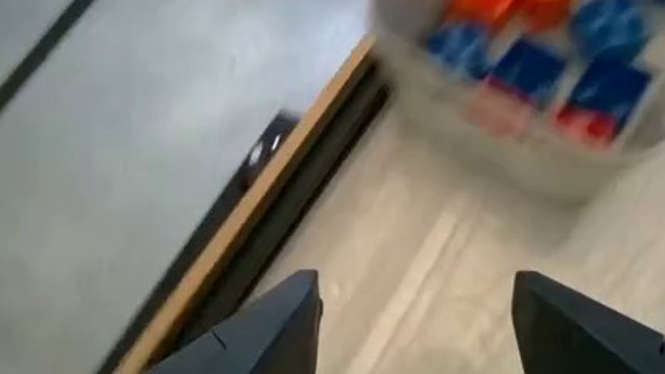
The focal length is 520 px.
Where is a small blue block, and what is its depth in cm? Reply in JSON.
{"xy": [529, 68], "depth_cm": 26.7}
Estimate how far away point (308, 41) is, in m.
1.307
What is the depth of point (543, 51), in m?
0.270
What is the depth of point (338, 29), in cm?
130.7
